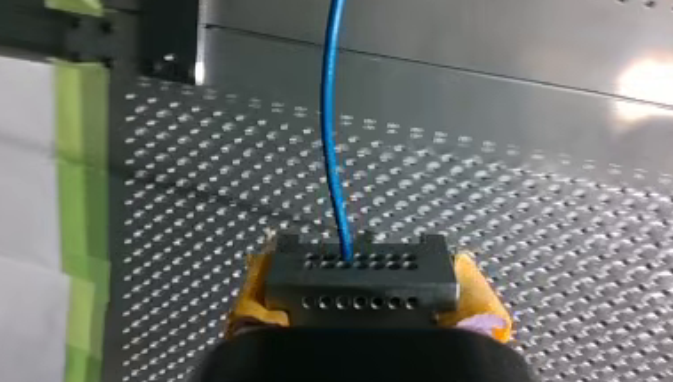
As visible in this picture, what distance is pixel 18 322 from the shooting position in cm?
58.0

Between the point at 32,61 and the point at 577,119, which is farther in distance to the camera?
the point at 32,61

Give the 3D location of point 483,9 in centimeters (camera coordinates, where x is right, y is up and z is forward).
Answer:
(11.2, 13.8, 40.7)

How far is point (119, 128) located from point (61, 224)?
0.400ft

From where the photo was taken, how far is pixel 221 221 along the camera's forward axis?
499 millimetres

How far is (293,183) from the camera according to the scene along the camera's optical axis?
18.79 inches

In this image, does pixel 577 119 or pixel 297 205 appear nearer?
pixel 577 119

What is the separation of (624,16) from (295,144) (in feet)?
0.895

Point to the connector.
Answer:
[364,269]

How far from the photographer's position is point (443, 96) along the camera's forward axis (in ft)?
1.414

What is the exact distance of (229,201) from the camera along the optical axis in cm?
49.1

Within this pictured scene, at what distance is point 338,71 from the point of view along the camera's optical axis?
44.0 cm

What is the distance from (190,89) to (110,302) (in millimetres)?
239

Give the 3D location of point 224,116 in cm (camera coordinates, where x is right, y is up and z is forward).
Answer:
(-9.7, 6.5, 46.8)

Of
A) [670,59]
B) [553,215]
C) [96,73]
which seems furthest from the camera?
[96,73]

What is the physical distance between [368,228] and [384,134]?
0.283 feet

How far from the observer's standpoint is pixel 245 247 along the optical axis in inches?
19.78

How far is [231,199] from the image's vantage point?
49.1cm
